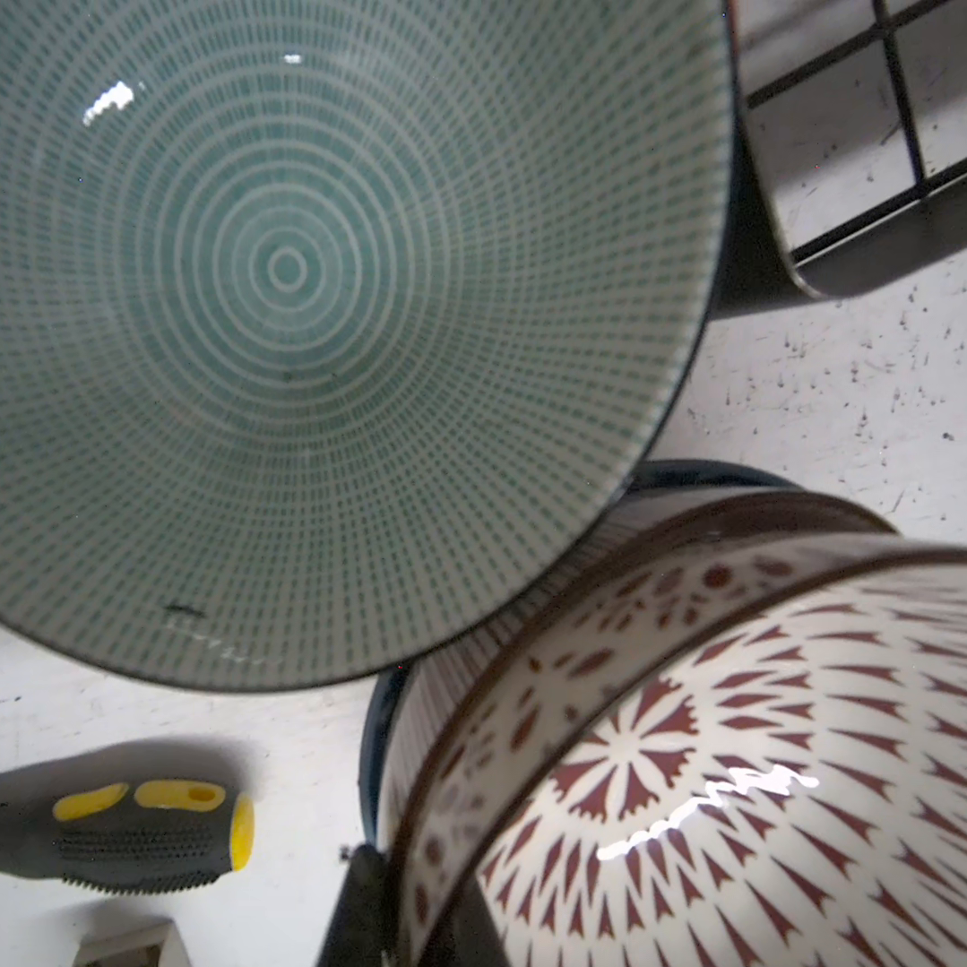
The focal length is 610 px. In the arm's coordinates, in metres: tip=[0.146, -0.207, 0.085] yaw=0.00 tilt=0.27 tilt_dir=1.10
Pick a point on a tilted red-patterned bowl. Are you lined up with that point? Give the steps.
Tilted red-patterned bowl: at (760, 791)
Going straight down, the gripper lands at: (365, 650)
Gap right in the image ≈ 0.084 m
Gap up in the image ≈ -0.014 m
Image right, in the arm's axes = (cos(yaw), sin(yaw)) = (cos(0.00), sin(0.00)) = (1.000, 0.000)
Image up, in the arm's axes = (-sin(yaw), cos(yaw)) = (0.000, 1.000)
Move = gap right × image right + gap up × image up = 0.084 × (1.000, 0.000) + (-0.014) × (0.000, 1.000) = (0.084, -0.014) m
New position = tip + move = (0.146, -0.207) + (0.084, -0.014) = (0.230, -0.221) m
Length of the move = √(0.084² + (-0.014)²) = 0.085 m
Lined up (within 0.02 m)? 0.085 ≥ 0.02, so no
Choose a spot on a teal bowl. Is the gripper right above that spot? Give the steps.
Teal bowl: at (202, 326)
Going straight down, the gripper lands at: (365, 650)
Gap right in the image ≈ -0.031 m
Gap up in the image ≈ 0.079 m
Image right, in the arm's axes = (cos(yaw), sin(yaw)) = (cos(0.00), sin(0.00)) = (1.000, 0.000)
Image up, in the arm's axes = (-sin(yaw), cos(yaw)) = (0.000, 1.000)
Move = gap right × image right + gap up × image up = -0.031 × (1.000, 0.000) + 0.079 × (0.000, 1.000) = (-0.031, 0.079) m
New position = tip + move = (0.146, -0.207) + (-0.031, 0.079) = (0.115, -0.128) m
Length of the move = √((-0.031)² + 0.079²) = 0.085 m
Lined up (within 0.02 m)? 0.085 ≥ 0.02, so no
